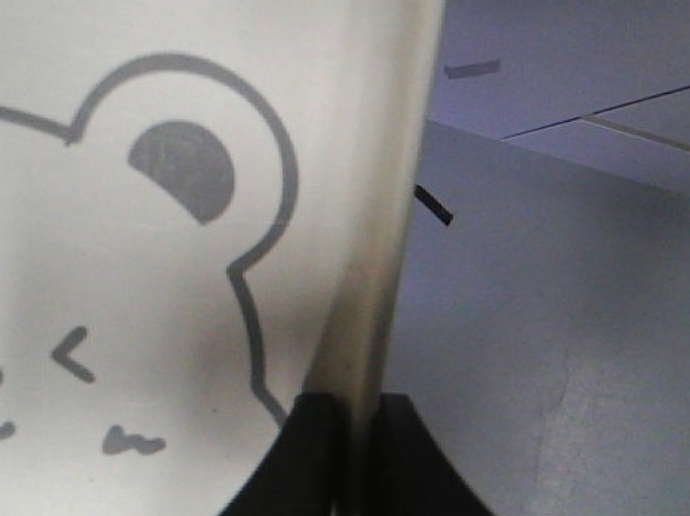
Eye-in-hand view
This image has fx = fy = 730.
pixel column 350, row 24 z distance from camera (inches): 4.7
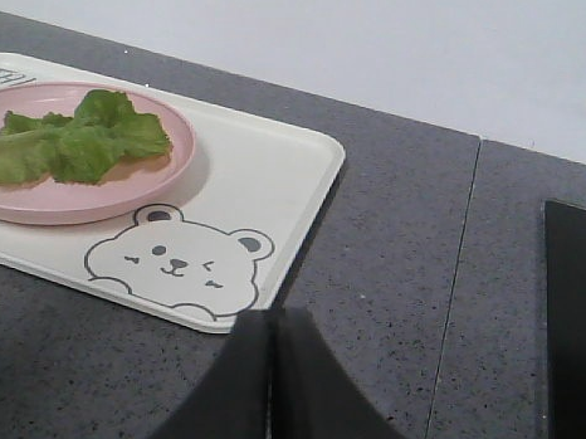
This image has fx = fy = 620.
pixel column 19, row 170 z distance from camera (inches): 17.2
